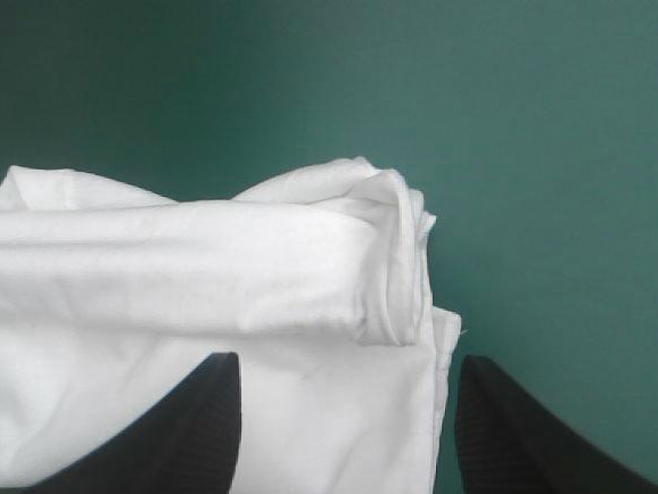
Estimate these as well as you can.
The side of the gripper that the cloth at pixel column 114, row 283 is on is the left.
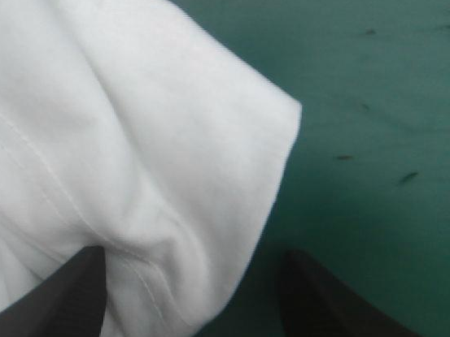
The side of the gripper that the cloth at pixel column 94, row 120 is on is the left.
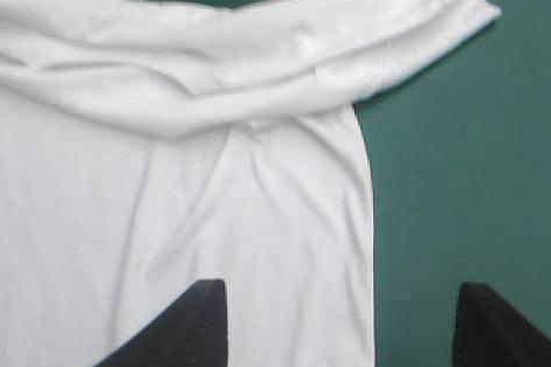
The side of the gripper that the T-shirt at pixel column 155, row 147 is on is the left.
